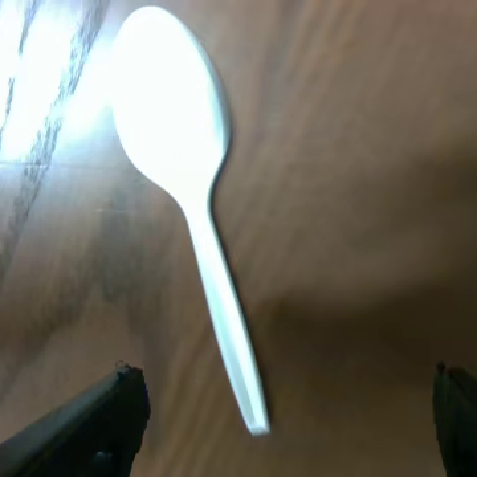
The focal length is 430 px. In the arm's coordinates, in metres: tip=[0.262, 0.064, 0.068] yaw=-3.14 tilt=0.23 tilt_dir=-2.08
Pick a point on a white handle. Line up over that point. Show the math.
White handle: pixel (224, 306)
Where the gripper would land: (259, 272)
Error right in the image: about -0.014 m
Error up in the image: about -0.014 m
Image right, in the arm's axes = (cos(yaw), sin(yaw)) = (cos(-3.14), sin(-3.14)) = (-1.000, -0.002)
Image up, in the arm's axes = (-sin(yaw), cos(yaw)) = (0.002, -1.000)
Move = error right * image right + error up * image up = -0.014 * (-1.000, -0.002) + (-0.014) * (0.002, -1.000) = (0.014, 0.014) m
Target = tip + move = (0.262, 0.064) + (0.014, 0.014) = (0.276, 0.078) m
Distance to move = sqrt(0.014^2 + 0.014^2) = 0.01980 m
Lined up to begin with (within 0.02 m)? 0.01980 < 0.02, so yes
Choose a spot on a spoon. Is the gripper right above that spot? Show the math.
Spoon: pixel (168, 107)
Where the gripper would land: (259, 272)
Error right in the image: about -0.032 m
Error up in the image: about 0.063 m
Image right, in the arm's axes = (cos(yaw), sin(yaw)) = (cos(-3.14), sin(-3.14)) = (-1.000, -0.002)
Image up, in the arm's axes = (-sin(yaw), cos(yaw)) = (0.002, -1.000)
Move = error right * image right + error up * image up = -0.032 * (-1.000, -0.002) + 0.063 * (0.002, -1.000) = (0.032, -0.063) m
Target = tip + move = (0.262, 0.064) + (0.032, -0.063) = (0.294, 0.001) m
Distance to move = sqrt(0.032^2 + (-0.063)^2) = 0.071 m
Lined up (within 0.02 m)? 0.071 >= 0.02, so no
